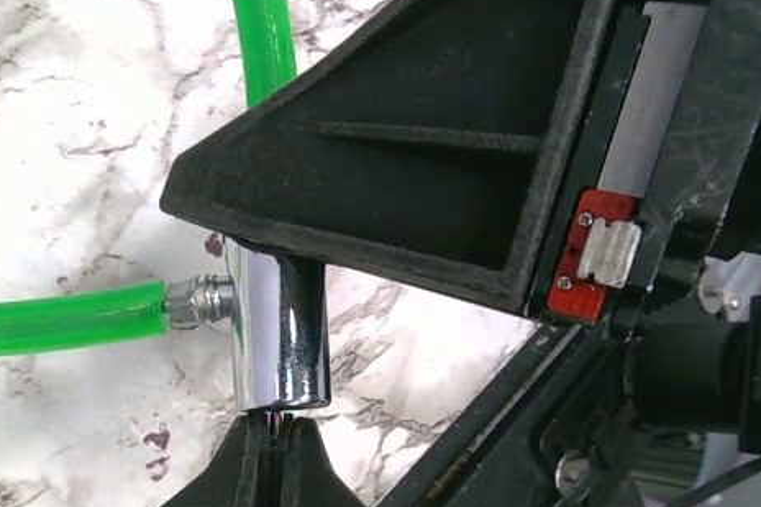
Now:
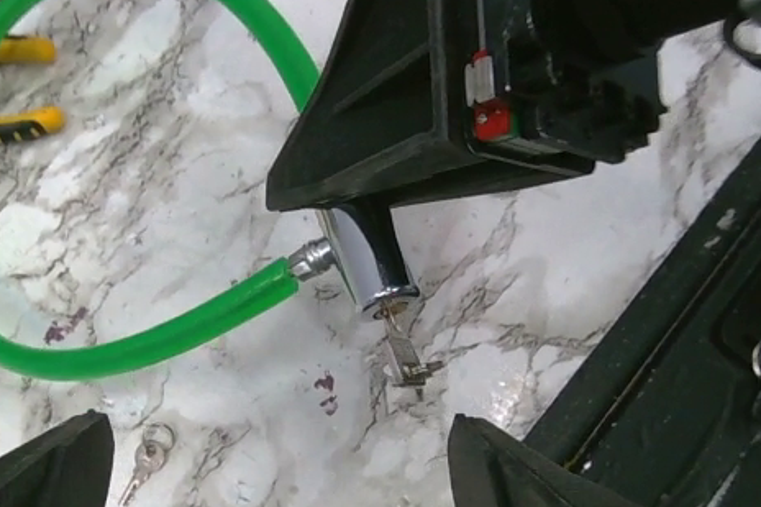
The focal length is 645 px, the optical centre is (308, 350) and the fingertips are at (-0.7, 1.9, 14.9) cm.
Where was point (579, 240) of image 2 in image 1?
[451, 319]
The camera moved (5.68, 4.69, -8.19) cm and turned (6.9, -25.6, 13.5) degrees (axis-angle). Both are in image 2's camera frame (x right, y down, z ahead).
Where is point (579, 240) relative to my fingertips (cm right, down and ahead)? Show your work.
In image 1: (451, 319)
Lens distortion: small
Without the rotation = (451, 319) rotated by (-6.9, 25.6, -13.5) degrees = (805, 319)
Shift in x = 805 − 579 = 226 px
Pixels from centre = 805 − 308 = 497 px
Depth = (focal length × move right − pixels from centre × move ahead) ÷ shift = (645 × 5.68 − 497 × (-8.19)) ÷ 226 = (3663.6 − (-4070.43)) ÷ 226 = 7734.03 ÷ 226 = 34.2 cm
Right of the camera = (x − centre x) × depth ÷ focal length = (579 − 308) × 34.2 ÷ 645 = 14.4 cm
Down from the camera = (y − centre y) × depth ÷ focal length = (240 − 350) × 34.2 ÷ 645 = -5.8 cm
From the fingertips = (right, down, depth) − fingertips = (14.4, -5.8, 34.2) − (-0.7, 1.9, 14.9) = (15.1, -7.7, 19.3) cm
Would the fingertips close on that exact spot? no
